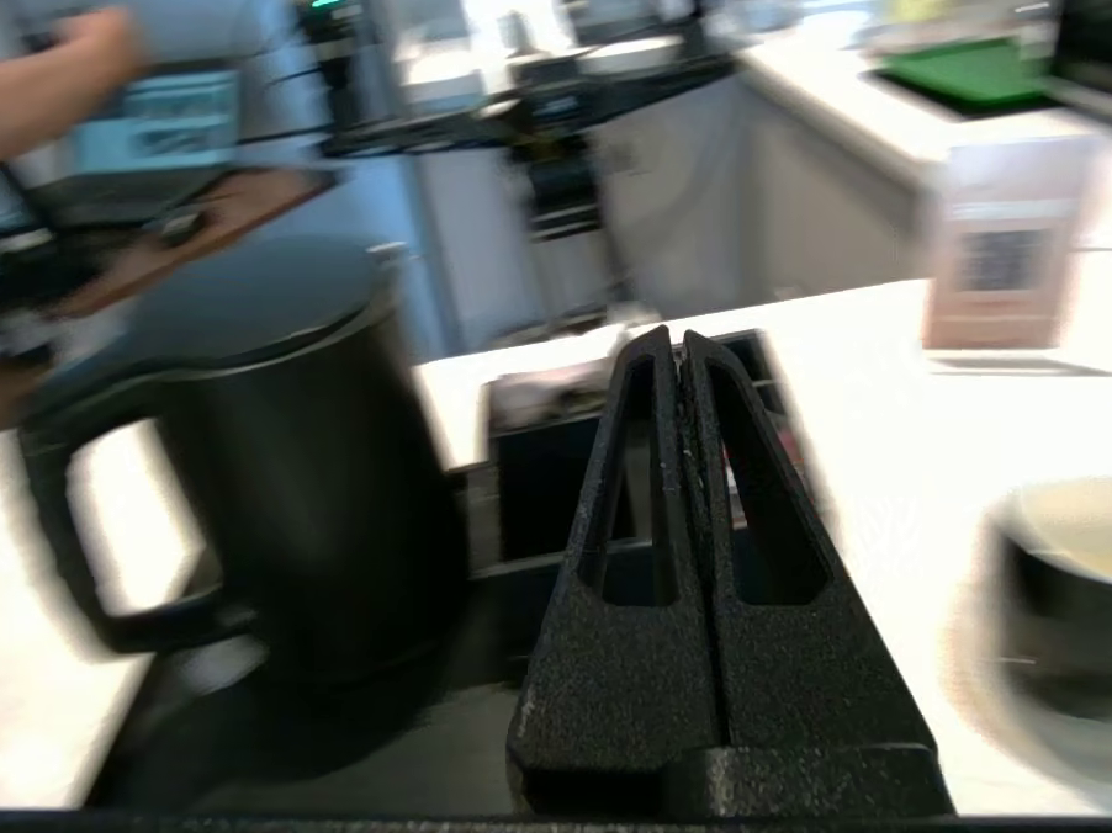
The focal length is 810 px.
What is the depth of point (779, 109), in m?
1.376
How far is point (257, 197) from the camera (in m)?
1.203
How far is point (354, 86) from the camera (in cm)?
131.4
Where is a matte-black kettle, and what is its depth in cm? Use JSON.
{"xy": [258, 362], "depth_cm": 32.1}
